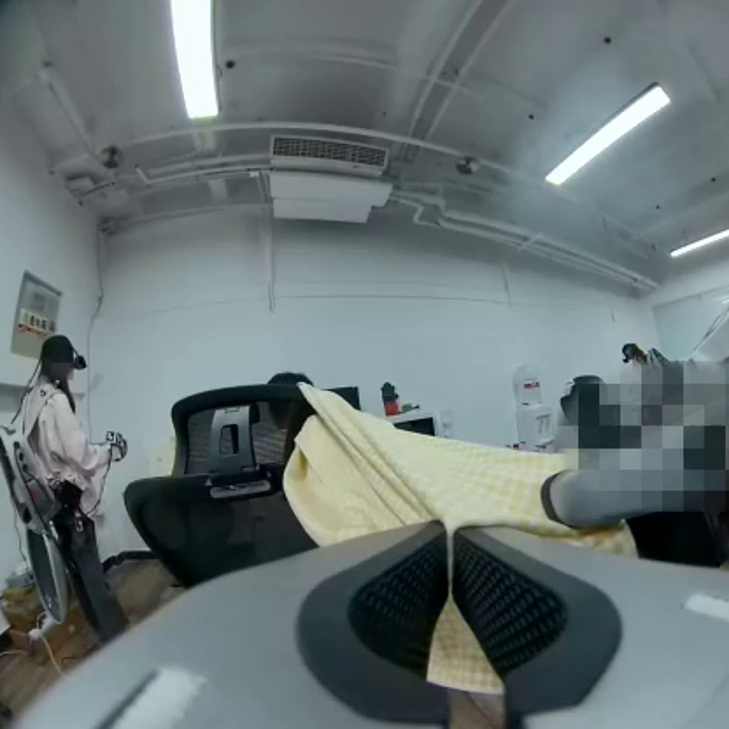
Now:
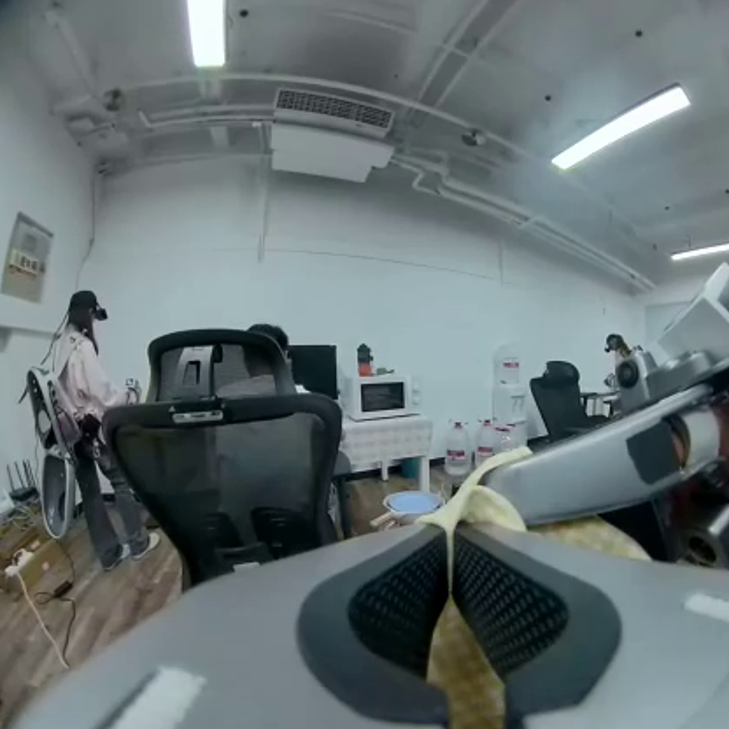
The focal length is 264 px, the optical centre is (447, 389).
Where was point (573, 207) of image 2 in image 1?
[569, 221]
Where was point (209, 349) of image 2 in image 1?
[245, 411]
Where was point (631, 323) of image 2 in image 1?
[640, 326]
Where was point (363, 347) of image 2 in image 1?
[387, 386]
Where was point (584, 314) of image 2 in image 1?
[594, 325]
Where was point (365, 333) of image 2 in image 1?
[387, 372]
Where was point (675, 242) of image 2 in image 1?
[672, 239]
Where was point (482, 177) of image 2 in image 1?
[479, 204]
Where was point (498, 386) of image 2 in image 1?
[521, 408]
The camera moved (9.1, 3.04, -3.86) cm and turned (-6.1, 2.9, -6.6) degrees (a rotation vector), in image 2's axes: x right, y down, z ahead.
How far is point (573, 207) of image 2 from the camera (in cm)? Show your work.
In image 1: (569, 221)
Lens distortion: too large to triangulate
Depth ≈ 328.3 cm
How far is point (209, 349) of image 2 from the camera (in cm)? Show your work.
In image 1: (245, 411)
Lens distortion: too large to triangulate
Depth ≈ 37.3 cm
